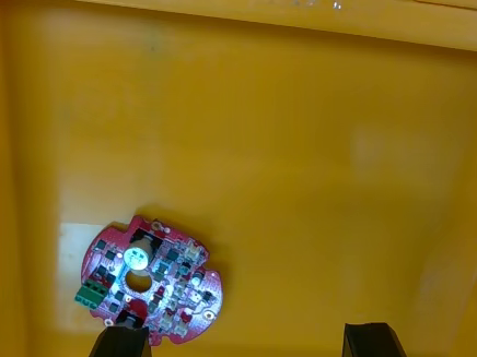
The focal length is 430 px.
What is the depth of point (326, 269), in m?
0.28
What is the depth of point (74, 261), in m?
0.27
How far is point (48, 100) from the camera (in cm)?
23.4
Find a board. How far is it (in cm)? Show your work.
Pixel: (150, 293)
Edges: (85, 254), (220, 310)
Size in pixels = sqrt((220 - 85)**2 + (310 - 254)**2) = 146 px
Physical size ~ 9.2 cm
Depth = focal length * physical size / size in pixels = 430 * 9.2 / 146 = 27.1 cm
